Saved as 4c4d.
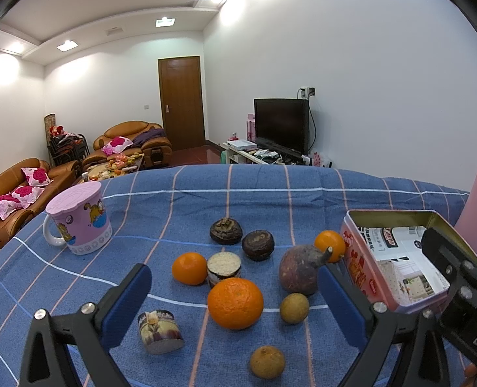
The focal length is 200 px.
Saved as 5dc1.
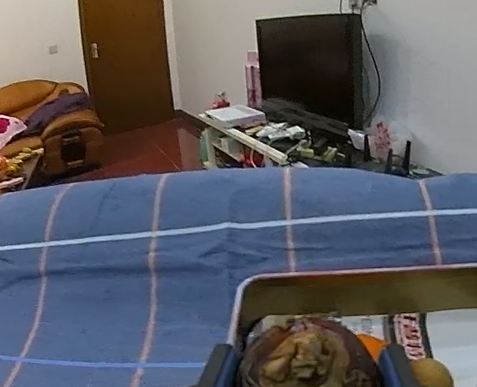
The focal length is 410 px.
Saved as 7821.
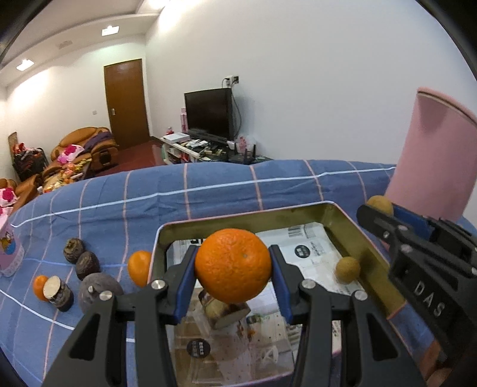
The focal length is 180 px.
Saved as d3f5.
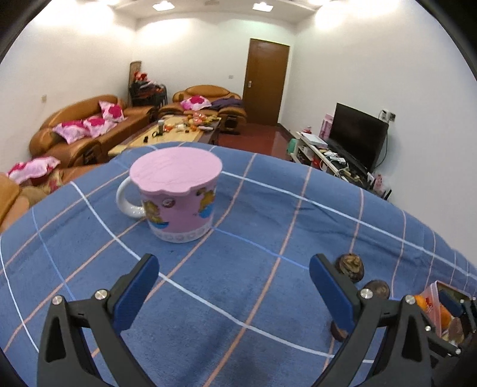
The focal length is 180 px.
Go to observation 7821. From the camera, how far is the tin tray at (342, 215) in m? 0.18
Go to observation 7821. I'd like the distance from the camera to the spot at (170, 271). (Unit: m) 0.09
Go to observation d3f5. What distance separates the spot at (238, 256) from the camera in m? 0.20
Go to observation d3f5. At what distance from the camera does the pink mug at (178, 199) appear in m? 0.16
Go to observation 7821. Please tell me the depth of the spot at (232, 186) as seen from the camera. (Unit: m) 0.23
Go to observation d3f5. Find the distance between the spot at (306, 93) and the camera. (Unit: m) 2.53
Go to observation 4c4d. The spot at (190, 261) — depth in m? 0.19
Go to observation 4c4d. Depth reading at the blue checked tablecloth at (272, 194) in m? 0.29
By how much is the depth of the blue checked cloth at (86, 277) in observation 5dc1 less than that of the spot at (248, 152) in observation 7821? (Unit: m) 1.01
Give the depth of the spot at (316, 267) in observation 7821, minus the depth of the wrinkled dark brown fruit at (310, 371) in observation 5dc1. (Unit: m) 0.08
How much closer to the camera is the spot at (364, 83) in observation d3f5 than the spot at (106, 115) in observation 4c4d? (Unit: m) 2.00
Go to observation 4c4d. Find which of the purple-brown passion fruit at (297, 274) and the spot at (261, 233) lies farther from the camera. spot at (261, 233)
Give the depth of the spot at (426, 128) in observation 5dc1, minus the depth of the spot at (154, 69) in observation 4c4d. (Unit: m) -1.99
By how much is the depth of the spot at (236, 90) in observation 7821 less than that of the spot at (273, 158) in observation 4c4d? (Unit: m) 0.32
